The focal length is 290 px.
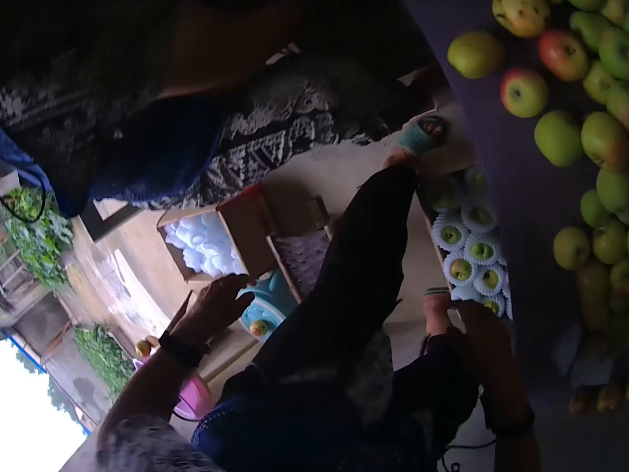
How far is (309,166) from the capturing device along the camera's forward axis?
96.0 cm

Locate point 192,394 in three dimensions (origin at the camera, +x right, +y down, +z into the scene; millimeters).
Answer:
(-487, 621, 961)

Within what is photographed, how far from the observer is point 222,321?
40.4 cm

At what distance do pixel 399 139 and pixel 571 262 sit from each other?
1.853 ft

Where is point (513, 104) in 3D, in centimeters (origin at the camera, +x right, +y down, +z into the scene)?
(23.6, -16.2, 26.2)

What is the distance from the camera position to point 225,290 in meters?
0.417

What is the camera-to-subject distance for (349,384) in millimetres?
333

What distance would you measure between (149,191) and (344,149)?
2.058 feet

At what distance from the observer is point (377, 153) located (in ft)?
2.651

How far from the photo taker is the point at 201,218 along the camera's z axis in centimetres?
102.0

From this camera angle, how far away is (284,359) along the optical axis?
0.338 m

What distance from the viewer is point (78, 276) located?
358.7 cm

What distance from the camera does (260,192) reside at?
1058 millimetres

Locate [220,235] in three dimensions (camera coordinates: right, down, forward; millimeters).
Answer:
(-360, -7, 1081)

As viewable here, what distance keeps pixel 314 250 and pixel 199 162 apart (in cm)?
39.9

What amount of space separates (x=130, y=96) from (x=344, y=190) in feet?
2.575
